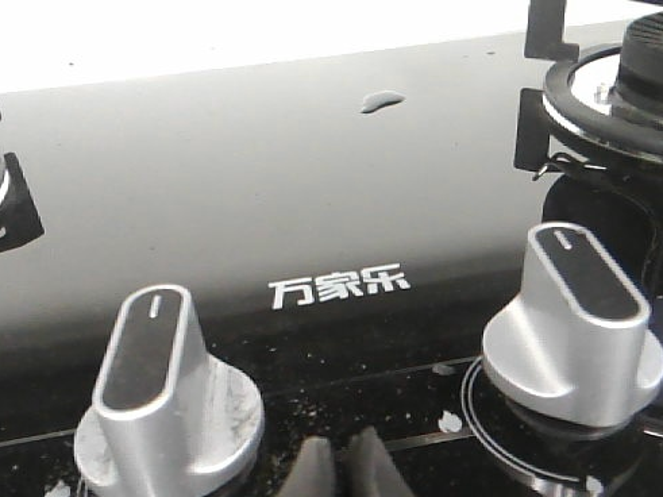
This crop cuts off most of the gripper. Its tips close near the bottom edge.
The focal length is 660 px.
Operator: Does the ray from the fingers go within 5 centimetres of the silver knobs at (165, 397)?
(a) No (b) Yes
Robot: (b)
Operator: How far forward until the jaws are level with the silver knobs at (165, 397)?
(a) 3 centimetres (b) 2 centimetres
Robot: (b)
